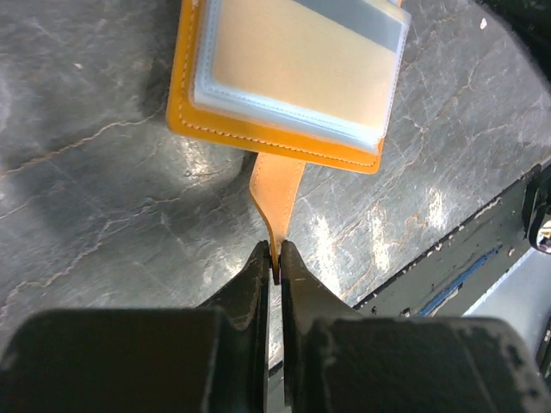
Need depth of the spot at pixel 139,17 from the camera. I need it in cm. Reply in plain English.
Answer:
The camera is separated from the spot at pixel 139,17 by 11 centimeters.
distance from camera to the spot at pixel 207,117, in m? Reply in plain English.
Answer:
Looking through the camera, the spot at pixel 207,117 is about 0.11 meters away.
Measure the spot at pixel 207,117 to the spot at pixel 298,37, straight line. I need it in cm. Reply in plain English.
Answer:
Between the spot at pixel 207,117 and the spot at pixel 298,37, the distance is 5 centimeters.
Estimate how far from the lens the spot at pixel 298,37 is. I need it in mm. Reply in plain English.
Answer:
The spot at pixel 298,37 sits 125 millimeters from the camera.
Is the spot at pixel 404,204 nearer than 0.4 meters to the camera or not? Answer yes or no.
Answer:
Yes.
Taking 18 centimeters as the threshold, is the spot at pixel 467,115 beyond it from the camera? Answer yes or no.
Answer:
Yes.
